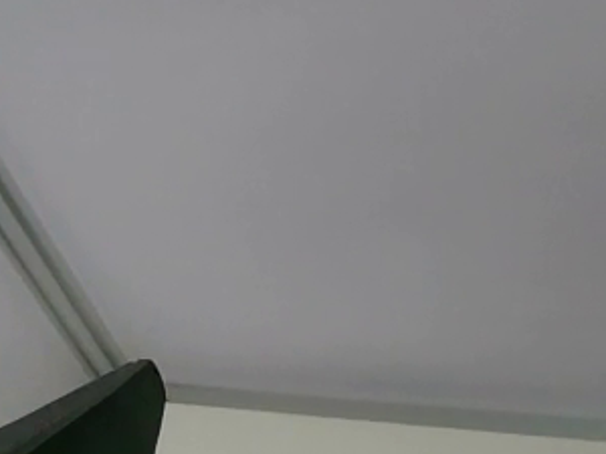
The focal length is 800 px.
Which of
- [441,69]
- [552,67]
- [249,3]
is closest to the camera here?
[552,67]

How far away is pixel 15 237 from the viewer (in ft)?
2.374

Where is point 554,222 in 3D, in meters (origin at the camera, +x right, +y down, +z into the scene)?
(0.162, -0.003, 0.498)

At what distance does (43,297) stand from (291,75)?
14.46 inches

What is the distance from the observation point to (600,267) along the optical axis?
0.502m

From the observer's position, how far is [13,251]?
73.1 centimetres

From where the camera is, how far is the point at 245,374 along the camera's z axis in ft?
2.419

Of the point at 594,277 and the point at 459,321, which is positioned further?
the point at 459,321

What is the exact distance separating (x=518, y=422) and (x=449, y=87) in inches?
10.82

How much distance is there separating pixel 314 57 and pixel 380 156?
77 millimetres

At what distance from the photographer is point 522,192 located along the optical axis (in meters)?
0.496

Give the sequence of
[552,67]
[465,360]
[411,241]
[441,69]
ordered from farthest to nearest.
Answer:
[465,360] → [411,241] → [441,69] → [552,67]

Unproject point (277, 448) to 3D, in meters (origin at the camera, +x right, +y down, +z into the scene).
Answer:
(-0.021, 0.184, 0.653)

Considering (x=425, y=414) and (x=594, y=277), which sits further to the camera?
(x=425, y=414)

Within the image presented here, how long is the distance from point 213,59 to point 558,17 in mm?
228

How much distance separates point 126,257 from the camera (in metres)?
0.708

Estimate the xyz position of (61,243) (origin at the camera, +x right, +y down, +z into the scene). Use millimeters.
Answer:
(-213, 15, 735)

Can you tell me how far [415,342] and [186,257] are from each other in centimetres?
20.3

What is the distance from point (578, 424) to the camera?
57.0 cm

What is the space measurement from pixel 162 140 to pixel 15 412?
305 millimetres

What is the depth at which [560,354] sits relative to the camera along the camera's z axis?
560 millimetres

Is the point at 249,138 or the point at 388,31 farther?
the point at 249,138

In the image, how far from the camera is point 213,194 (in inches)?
24.24
